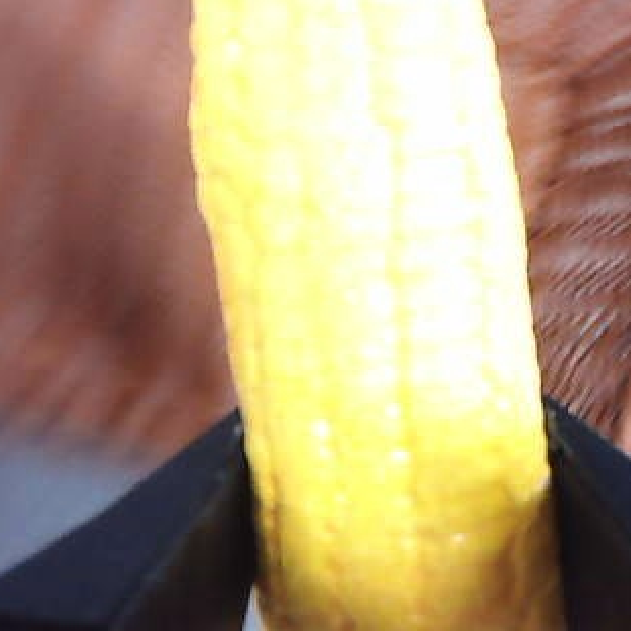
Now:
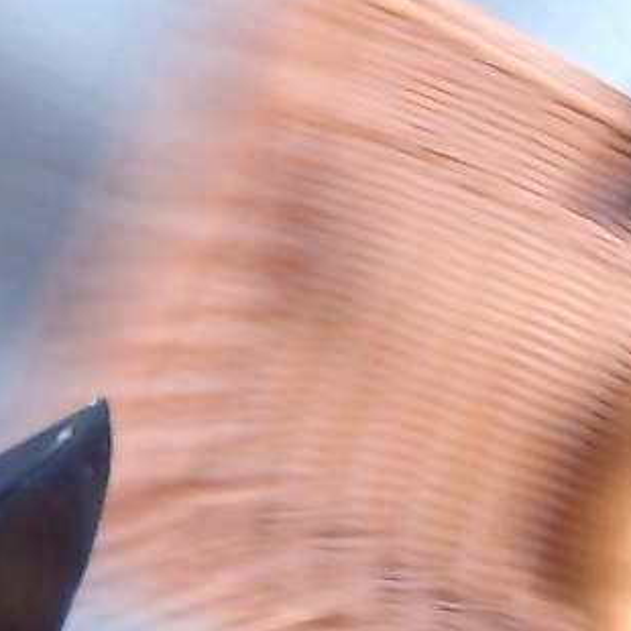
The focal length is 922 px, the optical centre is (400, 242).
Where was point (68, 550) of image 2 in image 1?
on the gripper
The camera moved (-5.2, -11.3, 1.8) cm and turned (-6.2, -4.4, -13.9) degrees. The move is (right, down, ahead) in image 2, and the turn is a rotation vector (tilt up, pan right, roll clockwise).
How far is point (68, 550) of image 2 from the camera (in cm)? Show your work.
In image 1: it moves with the camera, so can't triangulate
Depth by eye ≈ 11.3 cm
